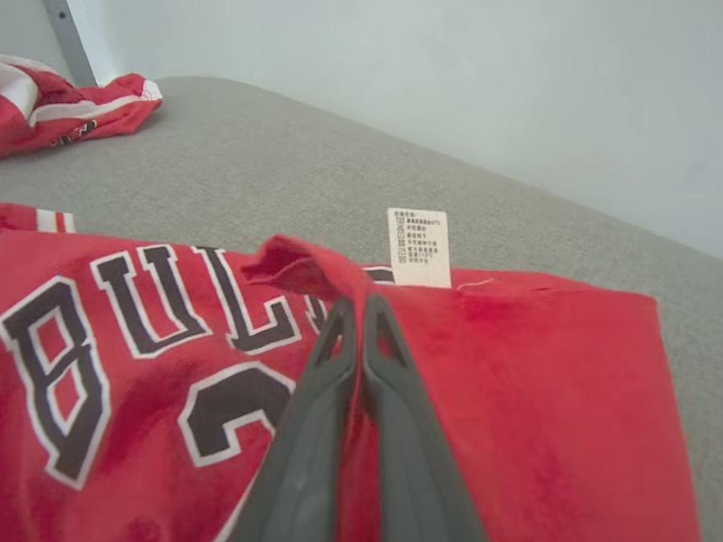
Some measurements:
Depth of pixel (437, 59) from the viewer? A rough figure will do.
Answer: 0.48 meters
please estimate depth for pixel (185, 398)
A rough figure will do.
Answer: 0.13 meters
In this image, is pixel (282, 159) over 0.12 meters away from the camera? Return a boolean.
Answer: true
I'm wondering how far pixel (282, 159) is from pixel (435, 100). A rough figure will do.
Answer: 0.29 meters
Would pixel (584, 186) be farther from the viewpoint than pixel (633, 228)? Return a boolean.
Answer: true
